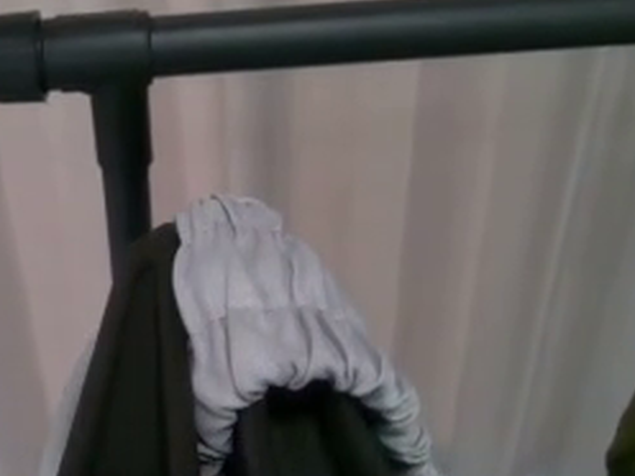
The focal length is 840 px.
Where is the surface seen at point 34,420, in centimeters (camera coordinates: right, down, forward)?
(-45.1, 29.4, 127.3)

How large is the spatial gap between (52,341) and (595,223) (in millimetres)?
786

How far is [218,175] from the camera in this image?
1.10 meters

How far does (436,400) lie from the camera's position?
1.39 m

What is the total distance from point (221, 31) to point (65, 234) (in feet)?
2.87

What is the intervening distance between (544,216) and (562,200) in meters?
0.03

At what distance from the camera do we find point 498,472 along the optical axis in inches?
57.51

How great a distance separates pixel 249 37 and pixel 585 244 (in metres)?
1.04

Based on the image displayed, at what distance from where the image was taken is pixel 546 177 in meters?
1.21

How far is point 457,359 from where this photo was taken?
1387 mm

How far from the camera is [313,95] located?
3.525 feet

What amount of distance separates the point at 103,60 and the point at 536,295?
1.09m

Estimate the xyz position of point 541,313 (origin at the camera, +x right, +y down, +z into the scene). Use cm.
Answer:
(31.1, 11.2, 132.3)

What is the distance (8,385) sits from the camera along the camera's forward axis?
4.022ft

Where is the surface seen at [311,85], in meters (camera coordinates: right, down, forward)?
(-0.015, -0.183, 1.050)

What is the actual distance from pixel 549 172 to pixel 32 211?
687 millimetres

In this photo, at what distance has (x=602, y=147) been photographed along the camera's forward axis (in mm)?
1196

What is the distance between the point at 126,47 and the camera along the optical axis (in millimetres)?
295
